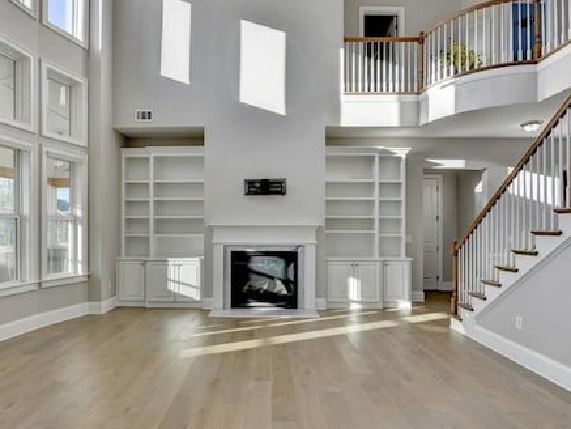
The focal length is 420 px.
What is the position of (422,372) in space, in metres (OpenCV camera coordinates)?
(1.19, 1.37, 3.64)

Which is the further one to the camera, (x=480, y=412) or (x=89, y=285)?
(x=89, y=285)

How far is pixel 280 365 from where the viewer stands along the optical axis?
3794 millimetres

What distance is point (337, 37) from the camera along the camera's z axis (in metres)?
6.63

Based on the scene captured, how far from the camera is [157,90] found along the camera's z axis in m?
6.55

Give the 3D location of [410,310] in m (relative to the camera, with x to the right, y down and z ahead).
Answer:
(1.94, 1.49, 6.50)

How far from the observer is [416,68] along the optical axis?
679 cm

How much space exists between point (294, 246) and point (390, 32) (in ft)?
15.5

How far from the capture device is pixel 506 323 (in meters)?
4.20

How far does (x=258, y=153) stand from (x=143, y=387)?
13.7 feet

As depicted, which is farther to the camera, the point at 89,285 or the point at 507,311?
the point at 89,285

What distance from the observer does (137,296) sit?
6604mm

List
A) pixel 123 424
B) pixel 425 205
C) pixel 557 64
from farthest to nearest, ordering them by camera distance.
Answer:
1. pixel 425 205
2. pixel 557 64
3. pixel 123 424

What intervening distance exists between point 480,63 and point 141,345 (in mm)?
5752

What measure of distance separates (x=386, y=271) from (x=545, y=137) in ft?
11.1

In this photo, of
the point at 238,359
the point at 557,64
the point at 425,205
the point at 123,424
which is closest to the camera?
the point at 123,424

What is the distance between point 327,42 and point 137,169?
3668 millimetres

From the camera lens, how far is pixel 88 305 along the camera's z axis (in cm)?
601

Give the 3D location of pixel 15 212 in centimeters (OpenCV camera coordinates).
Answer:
(-323, -2, 494)

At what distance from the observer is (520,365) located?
3807 mm

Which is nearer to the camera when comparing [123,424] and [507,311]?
[123,424]

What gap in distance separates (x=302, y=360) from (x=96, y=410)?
1864 mm

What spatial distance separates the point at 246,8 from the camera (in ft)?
21.7
